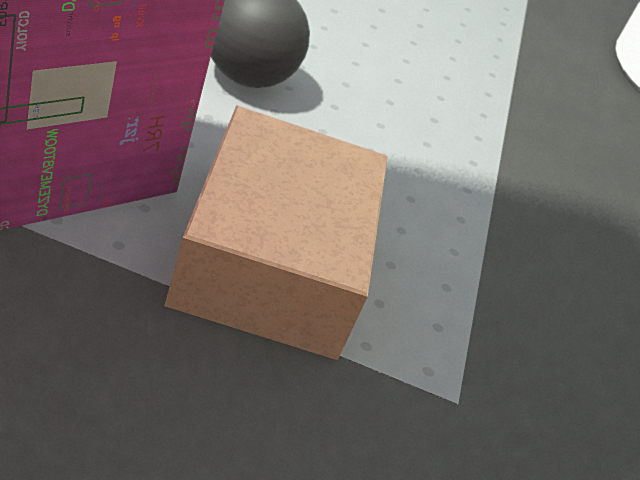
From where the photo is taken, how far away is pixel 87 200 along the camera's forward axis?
10.77 inches

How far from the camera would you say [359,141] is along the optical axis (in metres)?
0.351

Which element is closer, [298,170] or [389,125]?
[298,170]

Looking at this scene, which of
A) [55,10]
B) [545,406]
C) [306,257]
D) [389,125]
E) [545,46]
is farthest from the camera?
[545,46]

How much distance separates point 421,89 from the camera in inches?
15.57

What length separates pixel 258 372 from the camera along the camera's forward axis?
0.252 meters

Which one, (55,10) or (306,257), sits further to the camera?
(306,257)

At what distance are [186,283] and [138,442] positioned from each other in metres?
0.047

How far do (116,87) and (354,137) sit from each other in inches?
4.88

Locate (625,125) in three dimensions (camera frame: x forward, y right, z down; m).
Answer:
(0.429, 0.144, -0.054)

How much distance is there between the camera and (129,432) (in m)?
0.225

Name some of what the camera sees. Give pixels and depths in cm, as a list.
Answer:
- box (282, 235): 25.2 cm

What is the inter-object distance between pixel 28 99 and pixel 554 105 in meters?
0.265

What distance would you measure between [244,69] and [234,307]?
116mm

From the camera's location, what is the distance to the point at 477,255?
0.320 m

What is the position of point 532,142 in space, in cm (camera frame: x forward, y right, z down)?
(39.1, 9.2, -4.2)

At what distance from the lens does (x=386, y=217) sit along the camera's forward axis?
32.0 cm

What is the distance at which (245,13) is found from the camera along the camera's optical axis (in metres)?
0.328
